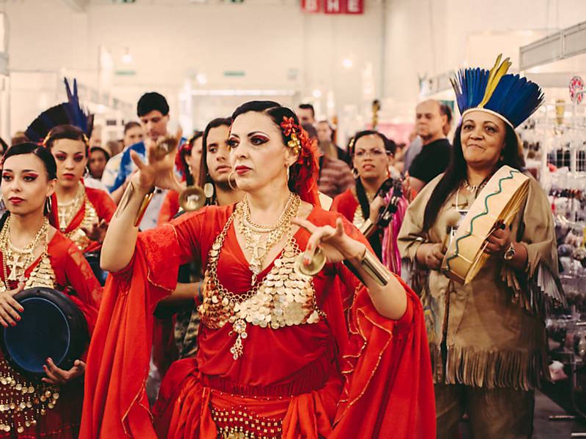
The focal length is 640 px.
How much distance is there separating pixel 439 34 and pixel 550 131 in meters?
8.63

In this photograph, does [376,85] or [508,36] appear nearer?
[508,36]

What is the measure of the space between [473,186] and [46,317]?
1832 millimetres

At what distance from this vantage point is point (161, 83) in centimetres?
1884

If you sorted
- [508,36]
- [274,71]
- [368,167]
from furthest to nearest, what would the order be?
[274,71] > [508,36] > [368,167]

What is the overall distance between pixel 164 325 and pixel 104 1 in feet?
56.8

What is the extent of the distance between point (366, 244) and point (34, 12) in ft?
60.8

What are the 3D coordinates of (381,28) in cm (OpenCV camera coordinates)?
(266, -575, 1931)

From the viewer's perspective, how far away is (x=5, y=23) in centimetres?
766

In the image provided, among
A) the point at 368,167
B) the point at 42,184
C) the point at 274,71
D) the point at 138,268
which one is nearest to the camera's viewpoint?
the point at 138,268

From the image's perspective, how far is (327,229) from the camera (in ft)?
5.22

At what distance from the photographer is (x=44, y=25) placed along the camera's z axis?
703 inches

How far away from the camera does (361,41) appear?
19.4 metres

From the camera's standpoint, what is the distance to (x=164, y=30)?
62.2ft

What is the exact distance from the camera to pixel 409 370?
184cm

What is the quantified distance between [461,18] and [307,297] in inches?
424

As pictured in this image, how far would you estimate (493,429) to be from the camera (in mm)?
2625

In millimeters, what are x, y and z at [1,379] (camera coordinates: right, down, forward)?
(-1134, 622, 2444)

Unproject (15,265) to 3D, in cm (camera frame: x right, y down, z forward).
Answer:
(-111, 18, 251)

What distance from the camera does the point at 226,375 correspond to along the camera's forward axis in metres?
1.89

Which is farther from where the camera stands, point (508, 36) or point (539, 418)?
point (508, 36)

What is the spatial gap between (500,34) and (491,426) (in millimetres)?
5591

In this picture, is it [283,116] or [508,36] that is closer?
[283,116]
